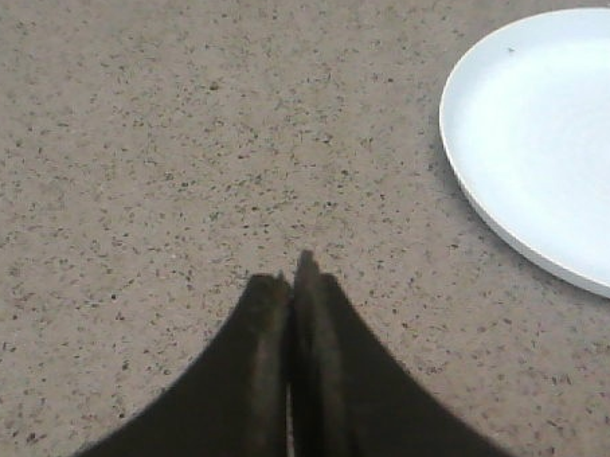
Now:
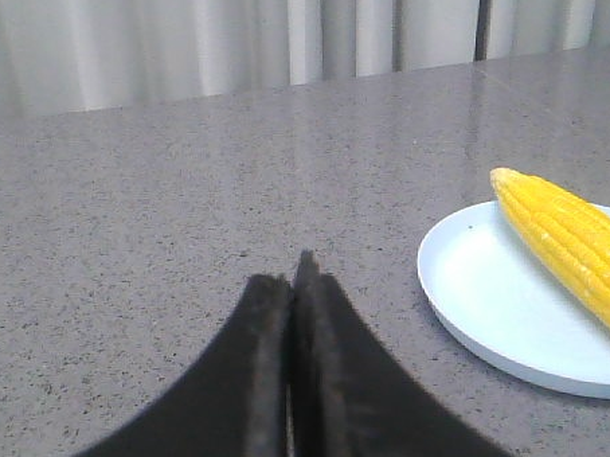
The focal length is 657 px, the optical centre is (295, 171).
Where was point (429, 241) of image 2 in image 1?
[456, 77]
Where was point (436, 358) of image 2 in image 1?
[455, 244]
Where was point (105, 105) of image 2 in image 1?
out of view
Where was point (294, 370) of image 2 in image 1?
on the gripper
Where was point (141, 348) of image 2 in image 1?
[85, 226]
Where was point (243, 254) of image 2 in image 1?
[214, 86]
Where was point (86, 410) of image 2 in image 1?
[17, 316]
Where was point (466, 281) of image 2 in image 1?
[500, 131]
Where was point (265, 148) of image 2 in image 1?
out of view
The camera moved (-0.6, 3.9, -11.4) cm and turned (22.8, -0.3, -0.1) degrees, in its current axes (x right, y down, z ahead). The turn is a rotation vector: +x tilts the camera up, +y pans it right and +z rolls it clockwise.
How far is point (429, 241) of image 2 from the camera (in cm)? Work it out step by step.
In image 1: (456, 77)
Lens distortion: small
With the camera's turn undone = (456, 77) rotated by (-22.8, 0.3, 0.1) degrees = (463, 343)
Parallax in y = 343 - 241 = 102 px
Pixels from centre = 343 - 171 = 172 px
Depth = (focal length · move down - pixels from centre · move ahead) / parallax = (657 · 3.9 - 172 · (-11.4)) / 102 = (2562.3 - (-1960.8)) / 102 = 4523.1 / 102 = 44.3 cm
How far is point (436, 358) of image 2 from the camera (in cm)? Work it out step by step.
In image 1: (455, 244)
Lens distortion: small
With the camera's turn undone = (455, 244) rotated by (-22.8, 0.3, 0.1) degrees = (481, 538)
Parallax in y = 538 - 358 = 180 px
Pixels from centre = 538 - 171 = 367 px
Depth = (focal length · move down - pixels from centre · move ahead) / parallax = (657 · 3.9 - 367 · (-11.4)) / 180 = (2562.3 - (-4183.8)) / 180 = 6746.1 / 180 = 37.5 cm
